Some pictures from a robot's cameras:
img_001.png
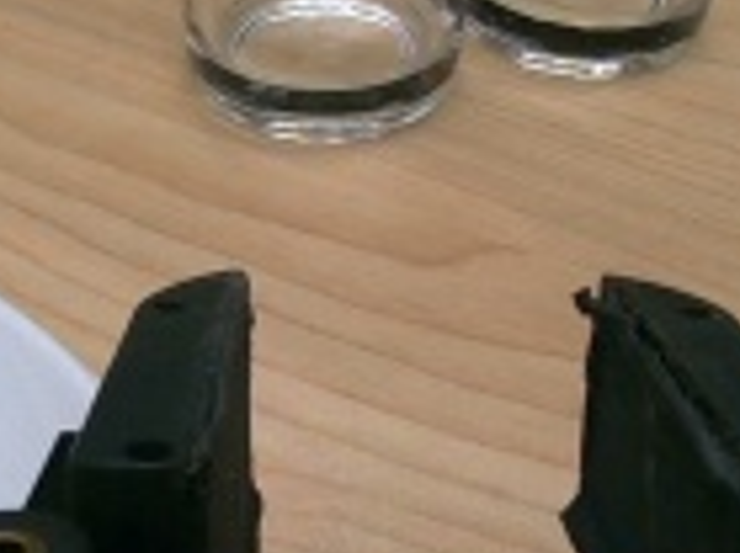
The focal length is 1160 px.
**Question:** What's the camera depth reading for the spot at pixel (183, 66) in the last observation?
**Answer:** 0.251 metres

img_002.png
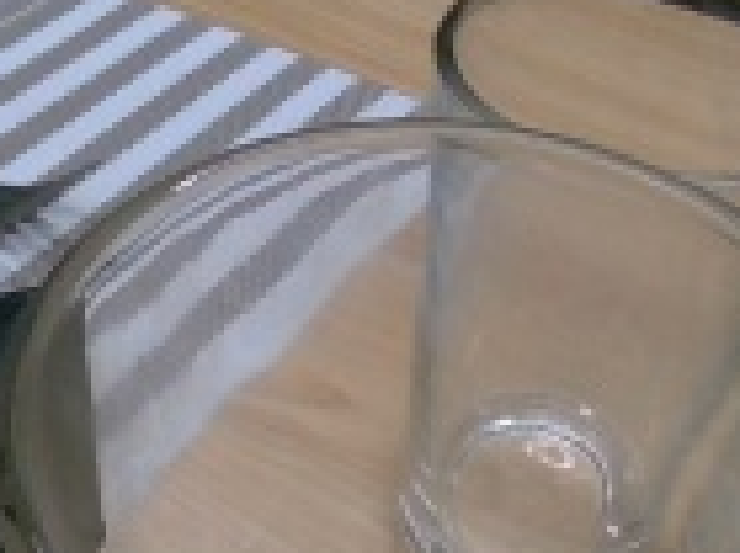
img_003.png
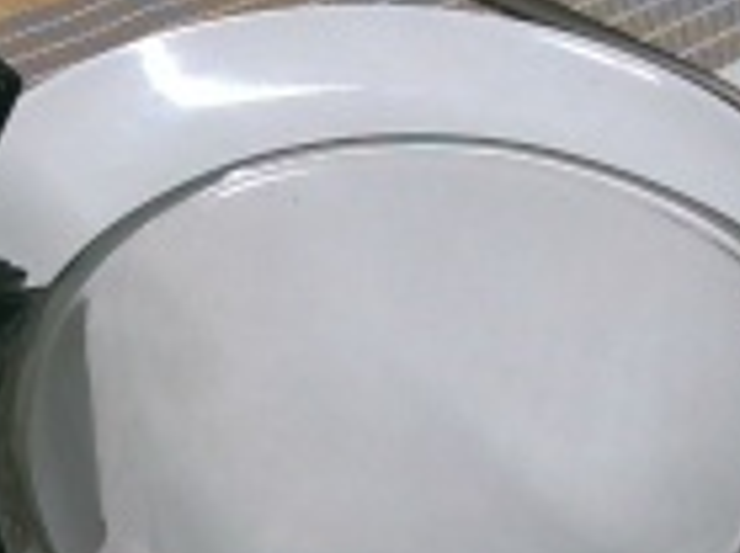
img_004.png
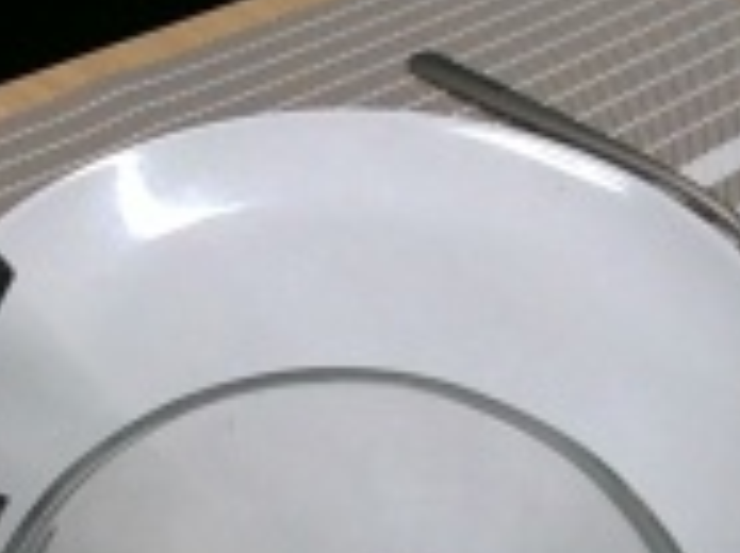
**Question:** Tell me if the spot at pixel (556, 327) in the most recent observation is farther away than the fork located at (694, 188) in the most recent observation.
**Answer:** nope

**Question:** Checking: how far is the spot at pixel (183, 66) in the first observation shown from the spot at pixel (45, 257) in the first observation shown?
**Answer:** 0.067 metres

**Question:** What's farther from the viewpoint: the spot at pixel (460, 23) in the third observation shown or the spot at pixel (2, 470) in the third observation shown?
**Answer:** the spot at pixel (460, 23) in the third observation shown

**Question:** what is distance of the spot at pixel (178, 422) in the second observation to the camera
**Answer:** 0.111 metres

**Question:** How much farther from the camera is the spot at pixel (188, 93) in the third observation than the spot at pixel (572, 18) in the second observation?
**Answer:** 0.106 metres

